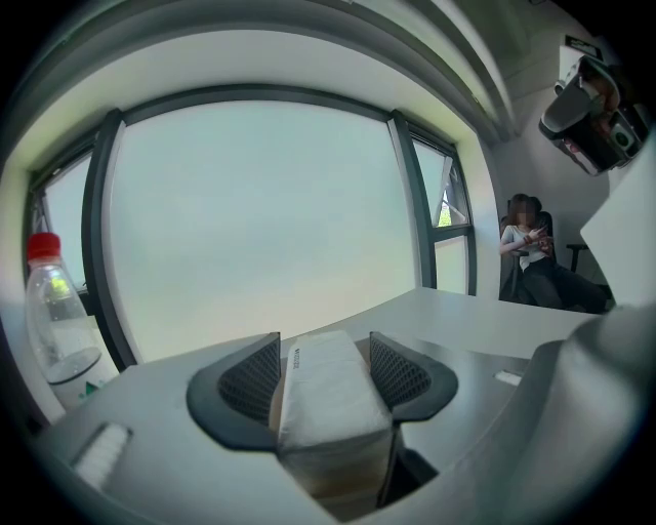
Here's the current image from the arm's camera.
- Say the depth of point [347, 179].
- Around 74.5 centimeters.
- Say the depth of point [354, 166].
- Around 76.0 centimeters.
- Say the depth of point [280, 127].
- Around 60.0 centimeters.
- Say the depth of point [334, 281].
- Around 72.2 centimeters.
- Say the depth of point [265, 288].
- Around 60.1 centimeters.
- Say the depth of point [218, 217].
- Around 52.3 centimeters.
